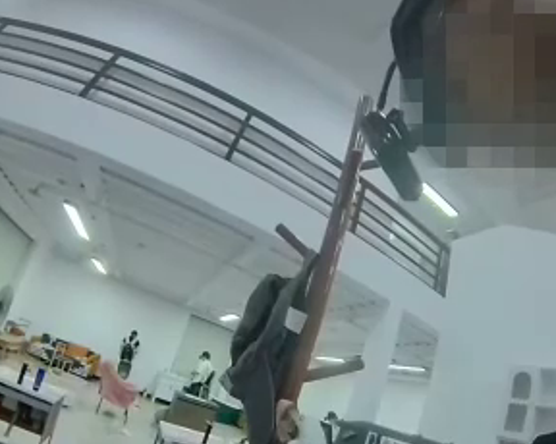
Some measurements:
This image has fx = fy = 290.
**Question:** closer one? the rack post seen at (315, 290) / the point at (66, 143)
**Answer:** rack post seen at (315, 290)

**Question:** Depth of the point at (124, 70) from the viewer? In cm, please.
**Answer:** 278.5

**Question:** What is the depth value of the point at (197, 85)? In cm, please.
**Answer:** 305.8

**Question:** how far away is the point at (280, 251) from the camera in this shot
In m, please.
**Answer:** 2.863

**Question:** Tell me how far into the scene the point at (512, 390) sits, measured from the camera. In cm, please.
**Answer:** 200.0

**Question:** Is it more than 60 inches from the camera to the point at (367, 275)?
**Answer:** Yes

